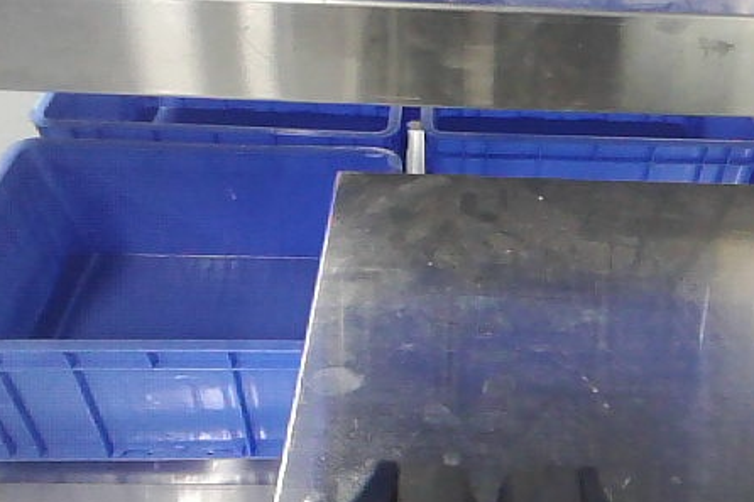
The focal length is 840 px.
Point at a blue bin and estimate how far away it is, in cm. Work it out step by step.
Location: (71, 115)
Edges: (34, 112), (401, 130)
Size in pixels = √((401 - 34)² + (130 - 112)²) = 367 px
Actual size ≈ 40.8 cm
Distance = focal length · actual size / size in pixels = 840 · 40.8 / 367 = 93.4 cm
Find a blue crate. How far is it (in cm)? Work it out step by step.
Location: (129, 283)
Edges: (162, 459), (171, 146)
Size in pixels = √((171 - 162)² + (459 - 146)²) = 313 px
Actual size ≈ 34.2 cm
Distance = focal length · actual size / size in pixels = 840 · 34.2 / 313 = 91.8 cm
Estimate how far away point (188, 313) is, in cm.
94.8
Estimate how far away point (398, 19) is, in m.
0.426
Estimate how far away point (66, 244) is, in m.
0.977
